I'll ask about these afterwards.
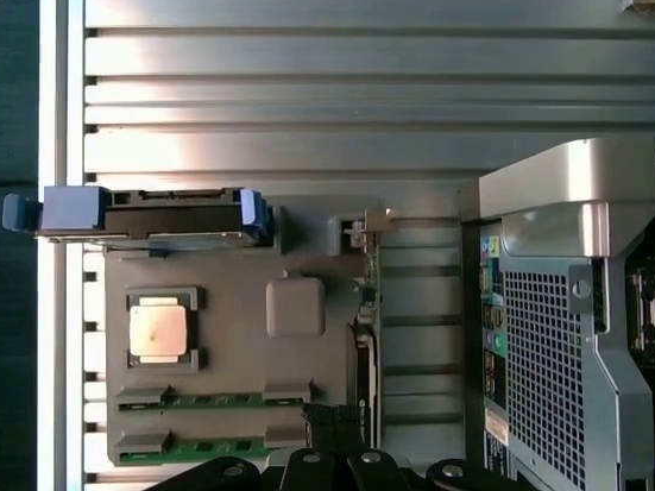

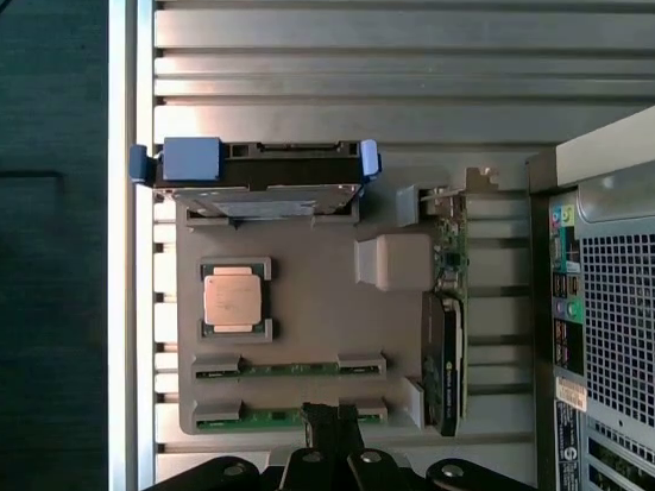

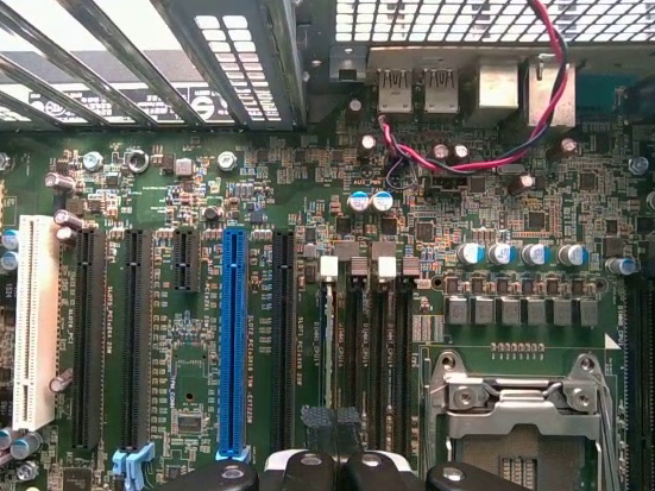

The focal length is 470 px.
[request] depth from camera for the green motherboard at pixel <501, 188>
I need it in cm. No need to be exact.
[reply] Roughly 20 cm.
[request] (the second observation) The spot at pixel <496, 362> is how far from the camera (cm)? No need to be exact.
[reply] Roughly 39 cm.
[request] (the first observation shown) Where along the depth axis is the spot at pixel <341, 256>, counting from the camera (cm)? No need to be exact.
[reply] Roughly 37 cm.
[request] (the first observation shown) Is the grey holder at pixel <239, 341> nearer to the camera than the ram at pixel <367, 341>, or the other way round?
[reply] The ram.
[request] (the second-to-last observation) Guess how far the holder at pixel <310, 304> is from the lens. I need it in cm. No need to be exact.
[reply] Roughly 37 cm.
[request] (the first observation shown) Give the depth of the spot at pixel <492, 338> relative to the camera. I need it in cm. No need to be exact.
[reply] Roughly 35 cm.
